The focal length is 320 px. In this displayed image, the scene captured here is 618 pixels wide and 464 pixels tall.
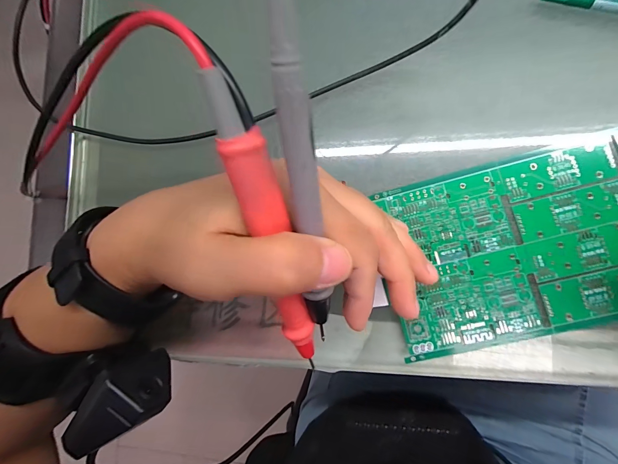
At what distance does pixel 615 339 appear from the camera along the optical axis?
172 mm

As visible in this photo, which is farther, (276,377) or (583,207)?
(276,377)

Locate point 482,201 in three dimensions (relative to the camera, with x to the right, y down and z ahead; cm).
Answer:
(10.2, -1.8, 18.2)

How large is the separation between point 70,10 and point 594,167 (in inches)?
15.80

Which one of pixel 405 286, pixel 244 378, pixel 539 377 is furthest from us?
pixel 244 378

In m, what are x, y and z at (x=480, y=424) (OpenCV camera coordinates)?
(0.204, 0.227, 0.382)

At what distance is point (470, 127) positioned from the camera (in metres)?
0.19

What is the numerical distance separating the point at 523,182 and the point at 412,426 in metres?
0.30

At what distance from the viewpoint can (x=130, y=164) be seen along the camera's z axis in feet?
0.90

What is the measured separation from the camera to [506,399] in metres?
0.38

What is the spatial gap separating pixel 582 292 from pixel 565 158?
75mm

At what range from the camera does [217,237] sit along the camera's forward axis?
0.11m

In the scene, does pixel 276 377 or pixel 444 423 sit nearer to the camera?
pixel 444 423

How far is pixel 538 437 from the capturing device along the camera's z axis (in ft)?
1.19

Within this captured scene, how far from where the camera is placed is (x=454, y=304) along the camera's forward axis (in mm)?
183

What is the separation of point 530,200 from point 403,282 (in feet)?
0.31

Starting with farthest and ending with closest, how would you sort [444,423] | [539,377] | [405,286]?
[444,423], [539,377], [405,286]

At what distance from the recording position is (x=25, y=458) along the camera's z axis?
217 mm

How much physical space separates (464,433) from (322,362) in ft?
0.81

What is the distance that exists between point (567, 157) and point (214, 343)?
24.4 cm

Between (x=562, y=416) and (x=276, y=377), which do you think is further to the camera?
(x=276, y=377)

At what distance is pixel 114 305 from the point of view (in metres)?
0.16

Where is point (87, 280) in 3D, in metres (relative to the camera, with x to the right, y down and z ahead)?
(-0.093, 0.020, 0.140)
